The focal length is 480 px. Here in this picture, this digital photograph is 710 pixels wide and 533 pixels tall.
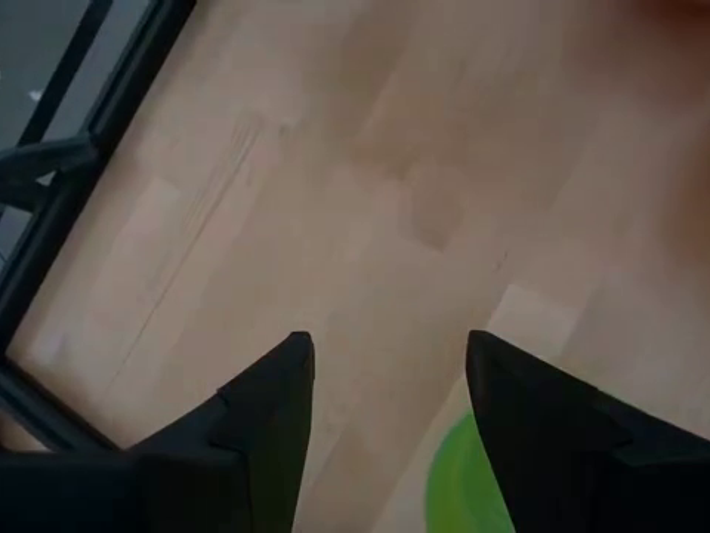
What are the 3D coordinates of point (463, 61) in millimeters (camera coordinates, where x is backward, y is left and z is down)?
(-315, -71, -134)

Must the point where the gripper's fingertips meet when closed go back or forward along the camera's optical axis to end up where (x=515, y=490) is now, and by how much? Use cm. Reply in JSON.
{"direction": "back", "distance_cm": 2.6}

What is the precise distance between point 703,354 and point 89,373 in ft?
1.303

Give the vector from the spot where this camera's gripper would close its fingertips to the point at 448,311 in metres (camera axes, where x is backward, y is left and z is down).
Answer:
(-0.185, -0.048, 0.008)

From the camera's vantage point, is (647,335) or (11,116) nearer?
(647,335)

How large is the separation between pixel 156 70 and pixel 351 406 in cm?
29.0

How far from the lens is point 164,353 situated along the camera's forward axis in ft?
1.101

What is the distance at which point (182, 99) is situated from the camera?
36.1 cm

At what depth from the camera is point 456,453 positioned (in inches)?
11.09

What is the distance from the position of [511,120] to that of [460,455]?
20.7 cm

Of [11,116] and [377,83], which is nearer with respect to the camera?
[377,83]

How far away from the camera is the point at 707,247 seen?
10.50 inches

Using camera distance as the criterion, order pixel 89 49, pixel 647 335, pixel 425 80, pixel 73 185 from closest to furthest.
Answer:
pixel 647 335, pixel 425 80, pixel 73 185, pixel 89 49

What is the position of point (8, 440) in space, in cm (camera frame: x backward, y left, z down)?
(-35.1, 25.9, 13.0)

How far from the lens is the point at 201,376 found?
32.6 cm

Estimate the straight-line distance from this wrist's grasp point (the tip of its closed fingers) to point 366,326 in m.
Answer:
0.197

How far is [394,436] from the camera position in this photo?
29.2cm

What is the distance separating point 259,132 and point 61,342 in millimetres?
218

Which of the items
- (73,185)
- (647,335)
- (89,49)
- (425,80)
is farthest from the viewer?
(89,49)

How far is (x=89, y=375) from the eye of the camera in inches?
13.70

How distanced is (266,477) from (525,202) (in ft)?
0.867

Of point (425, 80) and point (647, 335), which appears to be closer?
point (647, 335)

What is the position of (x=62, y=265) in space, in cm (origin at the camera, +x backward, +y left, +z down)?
(-36.6, 22.6, -0.1)

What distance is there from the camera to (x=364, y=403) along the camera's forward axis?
299 mm

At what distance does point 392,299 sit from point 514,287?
0.242 ft

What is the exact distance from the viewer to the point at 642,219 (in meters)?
0.276

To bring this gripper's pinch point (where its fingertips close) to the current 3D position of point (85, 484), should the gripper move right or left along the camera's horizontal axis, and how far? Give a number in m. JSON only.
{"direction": "left", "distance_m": 0.030}
